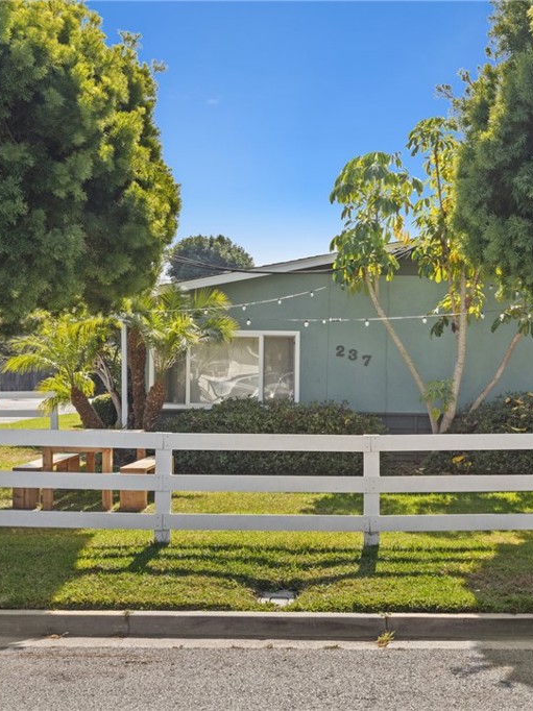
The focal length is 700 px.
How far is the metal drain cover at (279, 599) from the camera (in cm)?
531.1
